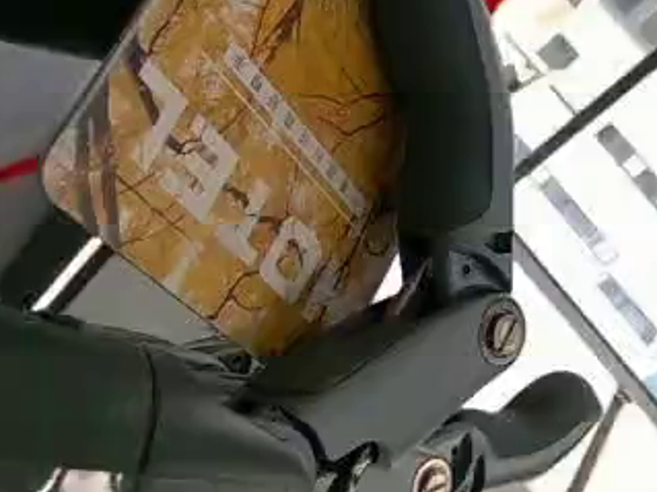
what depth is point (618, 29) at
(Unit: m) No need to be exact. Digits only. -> 4.0
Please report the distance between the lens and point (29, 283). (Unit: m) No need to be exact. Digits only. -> 3.8
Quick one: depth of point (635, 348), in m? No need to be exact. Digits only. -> 4.3
